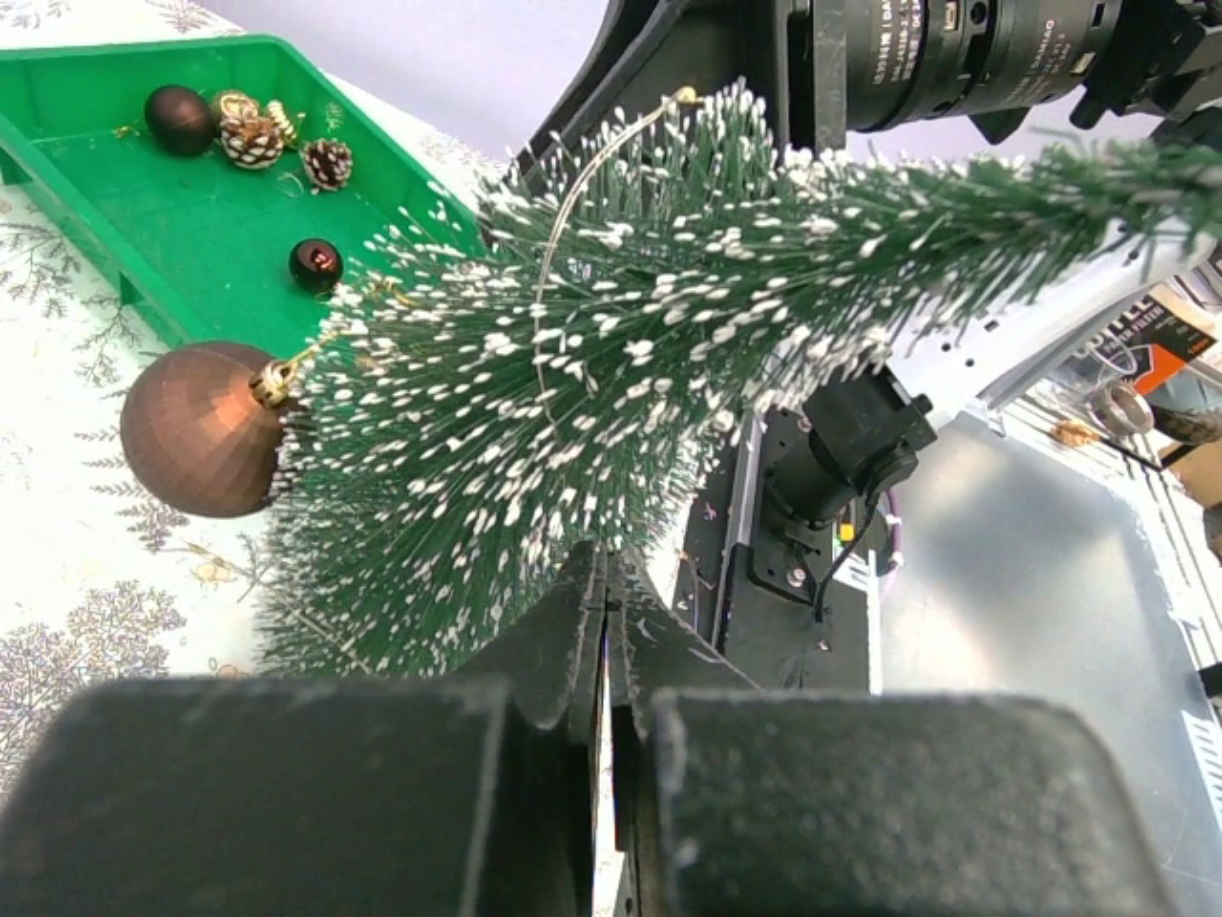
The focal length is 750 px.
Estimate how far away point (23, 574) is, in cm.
36.7
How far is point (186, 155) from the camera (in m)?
0.572
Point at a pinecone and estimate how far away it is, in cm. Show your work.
Position in the image: (325, 157)
Opposite edges: (326, 140), (326, 190)
Size in the image = 190 - 140 = 50 px
Actual size ≈ 3.8 cm
Depth = focal length × actual size / size in the image = 750 × 3.8 / 50 = 57.0 cm
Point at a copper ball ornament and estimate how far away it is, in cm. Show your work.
Position in the image: (201, 430)
Opposite edges: (120, 418), (281, 436)
Size in the image = √((281 - 120)² + (436 - 418)²) = 162 px
Actual size ≈ 4.0 cm
Depth = focal length × actual size / size in the image = 750 × 4.0 / 162 = 18.5 cm
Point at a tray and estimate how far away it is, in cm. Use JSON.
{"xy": [193, 237], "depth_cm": 53.2}
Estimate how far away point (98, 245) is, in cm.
43.8
